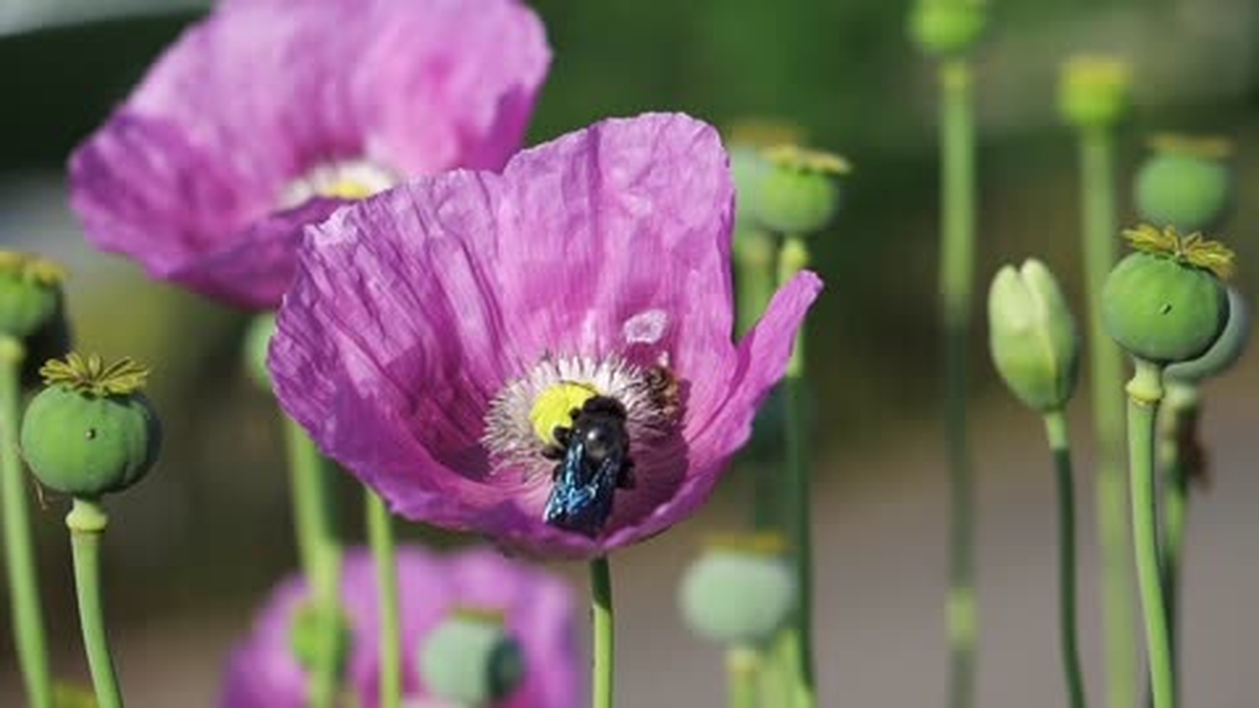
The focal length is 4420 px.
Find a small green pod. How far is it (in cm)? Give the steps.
Location: (1034, 336)
Edge pixels: (1019, 271), (1050, 410)
Apparent size = sqrt((1050 - 1019)**2 + (410 - 271)**2) = 142 px
Physical size ~ 2.4 cm
Distance from the camera = focal length * physical size / apparent size = 4420 * 2.4 / 142 = 74.7 cm
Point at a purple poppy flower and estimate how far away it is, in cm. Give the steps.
Location: (539, 336)
Edge pixels: (276, 389), (817, 279)
Apparent size = sqrt((817 - 276)**2 + (389 - 279)**2) = 552 px
Physical size ~ 9.1 cm
Distance from the camera = focal length * physical size / apparent size = 4420 * 9.1 / 552 = 72.9 cm
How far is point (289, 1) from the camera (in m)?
0.902
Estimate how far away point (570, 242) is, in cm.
73.9
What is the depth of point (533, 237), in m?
0.731
